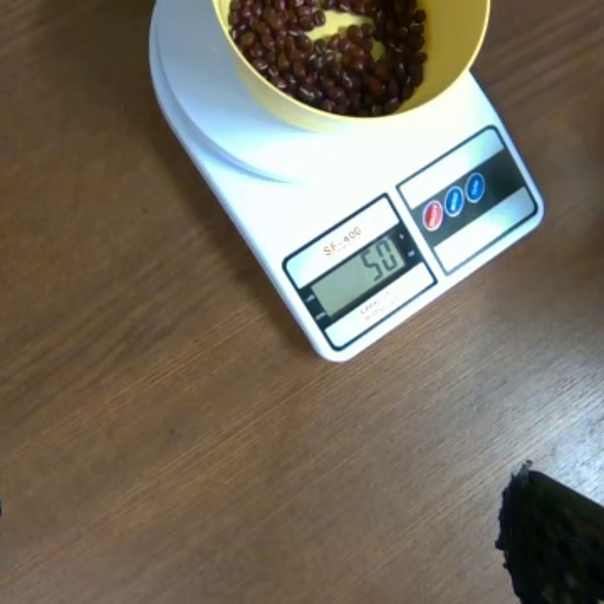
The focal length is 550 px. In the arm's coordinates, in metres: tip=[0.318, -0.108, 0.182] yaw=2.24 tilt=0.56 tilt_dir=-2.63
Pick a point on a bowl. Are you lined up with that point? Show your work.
Bowl: pixel (351, 67)
Where the gripper would land: (219, 403)
Error right in the picture ≈ 0.057 m
Error up in the picture ≈ 0.160 m
Picture right, in the arm's axes = (cos(yaw), sin(yaw)) = (cos(2.24), sin(2.24)) = (-0.620, 0.784)
Picture up, in the arm's axes = (-sin(yaw), cos(yaw)) = (-0.784, -0.620)
Move = error right × picture right + error up × picture up = 0.057 × (-0.620, 0.784) + 0.160 × (-0.784, -0.620) = (-0.161, -0.055) m
Goal = tip + move = (0.318, -0.108) + (-0.161, -0.055) = (0.157, -0.163) m
Length of the move = √((-0.161)² + (-0.055)²) = 0.170 m
Lined up (within 0.02 m)? 0.170 ≥ 0.02, so no
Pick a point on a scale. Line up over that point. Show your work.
Scale: pixel (395, 252)
Where the gripper would land: (219, 403)
Error right in the picture ≈ 0.090 m
Error up in the picture ≈ 0.080 m
Picture right, in the arm's axes = (cos(yaw), sin(yaw)) = (cos(2.24), sin(2.24)) = (-0.620, 0.784)
Picture up, in the arm's axes = (-sin(yaw), cos(yaw)) = (-0.784, -0.620)
Move = error right × picture right + error up × picture up = 0.090 × (-0.620, 0.784) + 0.080 × (-0.784, -0.620) = (-0.119, 0.021) m
Goal = tip + move = (0.318, -0.108) + (-0.119, 0.021) = (0.199, -0.087) m
Length of the move = √((-0.119)² + 0.021²) = 0.121 m
Already lined up (within 0.02 m)? 0.121 ≥ 0.02, so no
